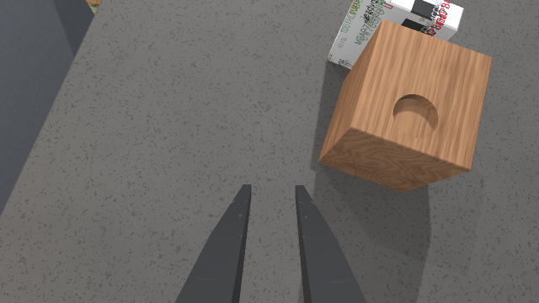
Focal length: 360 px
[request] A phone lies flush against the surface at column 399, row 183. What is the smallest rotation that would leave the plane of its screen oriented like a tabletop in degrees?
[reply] Roughly 90 degrees
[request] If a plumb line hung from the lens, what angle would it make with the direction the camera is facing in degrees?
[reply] Roughly 15 degrees
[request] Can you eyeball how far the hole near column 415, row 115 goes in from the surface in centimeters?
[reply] Roughly 0.5 cm
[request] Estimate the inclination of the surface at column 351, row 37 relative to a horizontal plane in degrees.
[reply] Roughly 90 degrees
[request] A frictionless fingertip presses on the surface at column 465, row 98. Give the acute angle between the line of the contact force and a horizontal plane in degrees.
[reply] Roughly 90 degrees
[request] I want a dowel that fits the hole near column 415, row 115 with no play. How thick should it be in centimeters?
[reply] Roughly 2.2 cm
